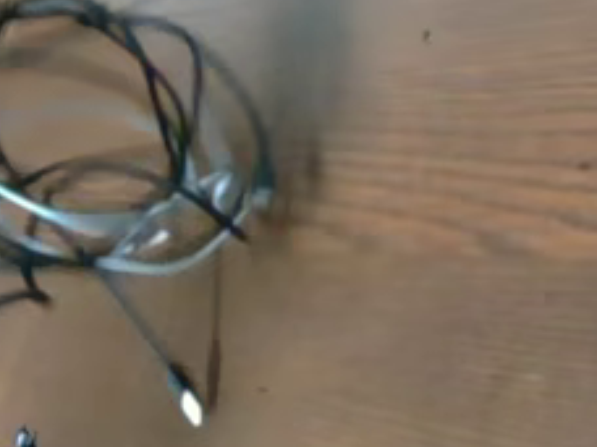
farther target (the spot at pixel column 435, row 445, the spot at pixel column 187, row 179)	spot at pixel column 187, row 179
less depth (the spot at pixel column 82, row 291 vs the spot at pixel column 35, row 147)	spot at pixel column 82, row 291
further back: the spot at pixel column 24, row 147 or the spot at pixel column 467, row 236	spot at pixel column 24, row 147
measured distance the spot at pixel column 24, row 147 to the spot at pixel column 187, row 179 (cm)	29.5
